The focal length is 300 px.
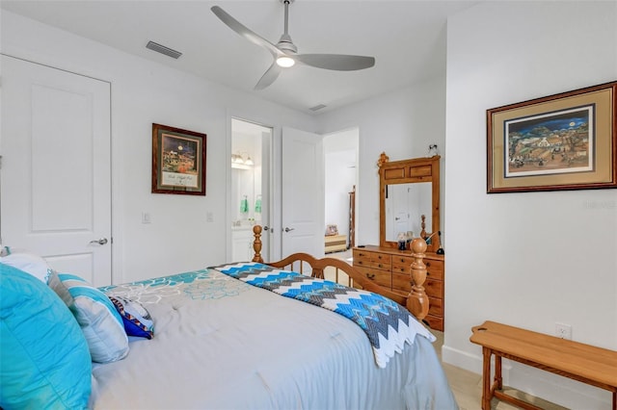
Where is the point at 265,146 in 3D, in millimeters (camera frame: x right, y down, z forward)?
(-603, -820, 4164)

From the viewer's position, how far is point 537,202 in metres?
1.90

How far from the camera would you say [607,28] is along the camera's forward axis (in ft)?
5.50

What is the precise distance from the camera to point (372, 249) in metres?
3.46

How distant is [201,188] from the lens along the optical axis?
3.27 metres

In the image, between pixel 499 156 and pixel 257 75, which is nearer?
pixel 499 156

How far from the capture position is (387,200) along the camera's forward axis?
369 centimetres

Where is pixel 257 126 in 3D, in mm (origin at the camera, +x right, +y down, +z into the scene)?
(-741, -1151, 4340)

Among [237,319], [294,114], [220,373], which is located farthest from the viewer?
[294,114]

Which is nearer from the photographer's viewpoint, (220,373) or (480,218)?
(220,373)

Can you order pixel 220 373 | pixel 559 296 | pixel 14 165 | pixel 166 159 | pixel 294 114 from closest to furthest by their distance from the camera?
pixel 220 373 < pixel 559 296 < pixel 14 165 < pixel 166 159 < pixel 294 114

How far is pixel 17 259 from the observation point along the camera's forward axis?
1083mm

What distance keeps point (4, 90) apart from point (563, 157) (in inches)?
151

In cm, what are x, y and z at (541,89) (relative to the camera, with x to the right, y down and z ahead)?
(148, -73, 189)

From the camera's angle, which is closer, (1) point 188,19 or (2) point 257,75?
(1) point 188,19

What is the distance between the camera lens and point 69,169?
2.45 metres

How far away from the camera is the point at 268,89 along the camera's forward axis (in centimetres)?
359

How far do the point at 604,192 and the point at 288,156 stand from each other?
10.2 feet

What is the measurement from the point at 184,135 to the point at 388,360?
9.35ft

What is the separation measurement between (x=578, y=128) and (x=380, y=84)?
6.85ft

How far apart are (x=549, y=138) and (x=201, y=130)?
308 centimetres

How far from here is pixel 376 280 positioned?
10.9 ft

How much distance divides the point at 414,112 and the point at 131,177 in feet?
10.2
